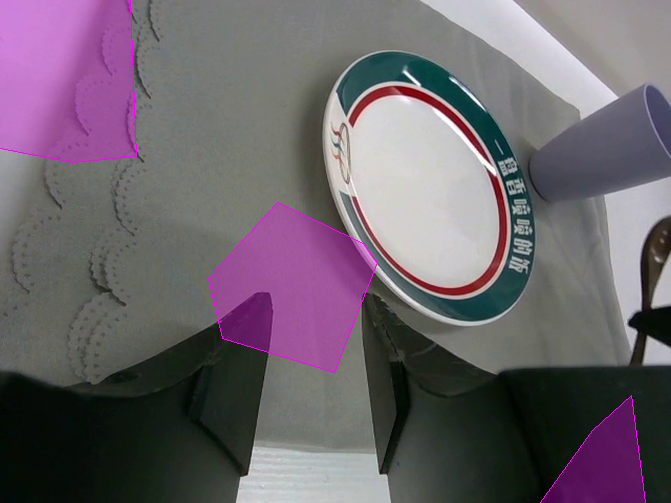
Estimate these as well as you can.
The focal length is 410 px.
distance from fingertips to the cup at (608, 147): 0.31 m
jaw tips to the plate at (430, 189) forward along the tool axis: 0.14 m
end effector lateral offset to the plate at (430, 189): 0.07 m right
